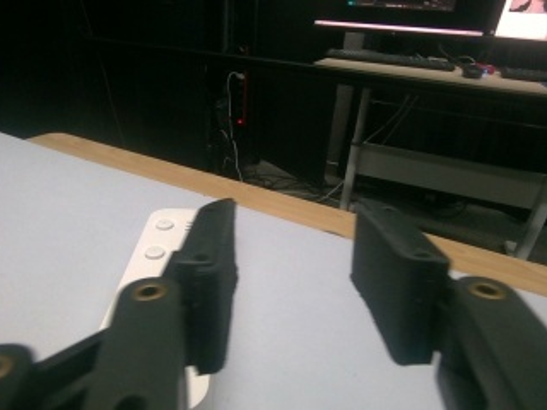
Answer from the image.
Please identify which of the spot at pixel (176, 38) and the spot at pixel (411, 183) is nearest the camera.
spot at pixel (176, 38)
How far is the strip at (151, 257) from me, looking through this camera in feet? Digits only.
0.9
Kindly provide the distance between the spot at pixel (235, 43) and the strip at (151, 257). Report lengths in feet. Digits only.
6.5
